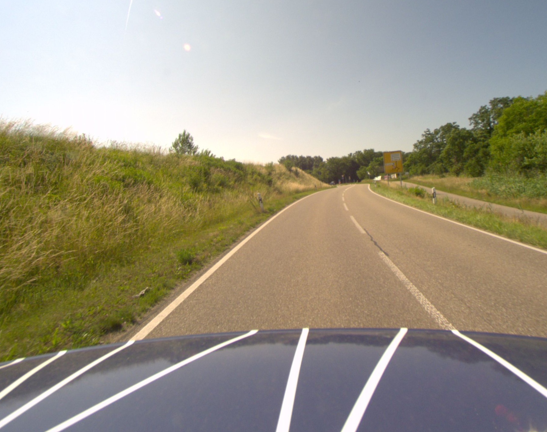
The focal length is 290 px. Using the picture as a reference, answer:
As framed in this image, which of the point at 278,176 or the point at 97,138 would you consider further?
the point at 278,176

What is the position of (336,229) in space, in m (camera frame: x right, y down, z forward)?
(1.96, 0.39, 8.80)

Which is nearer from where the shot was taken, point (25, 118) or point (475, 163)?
point (25, 118)

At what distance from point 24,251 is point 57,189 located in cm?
451

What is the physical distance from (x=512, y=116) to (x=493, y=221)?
141 ft

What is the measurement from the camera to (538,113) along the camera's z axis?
36490 mm

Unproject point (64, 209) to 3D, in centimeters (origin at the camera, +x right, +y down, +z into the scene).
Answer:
(-489, -21, 758)

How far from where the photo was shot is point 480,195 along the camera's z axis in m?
25.6

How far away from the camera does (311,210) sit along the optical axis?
1540cm

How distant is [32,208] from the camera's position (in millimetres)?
7848

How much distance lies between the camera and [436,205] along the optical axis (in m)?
11.9

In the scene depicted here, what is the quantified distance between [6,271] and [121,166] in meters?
9.10

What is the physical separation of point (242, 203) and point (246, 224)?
237 inches

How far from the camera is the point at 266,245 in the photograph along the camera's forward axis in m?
7.64

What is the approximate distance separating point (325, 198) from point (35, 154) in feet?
51.6

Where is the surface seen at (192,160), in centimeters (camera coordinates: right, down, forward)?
(-597, -422, 2235)

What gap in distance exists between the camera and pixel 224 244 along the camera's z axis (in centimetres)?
793

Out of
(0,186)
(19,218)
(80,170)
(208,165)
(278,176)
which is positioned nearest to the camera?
(19,218)

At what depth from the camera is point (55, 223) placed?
649 centimetres

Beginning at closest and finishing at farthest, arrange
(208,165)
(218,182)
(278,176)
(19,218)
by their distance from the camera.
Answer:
(19,218), (218,182), (208,165), (278,176)

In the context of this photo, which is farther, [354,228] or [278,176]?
[278,176]

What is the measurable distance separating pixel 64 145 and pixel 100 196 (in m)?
4.67

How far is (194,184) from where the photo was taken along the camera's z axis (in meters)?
17.3
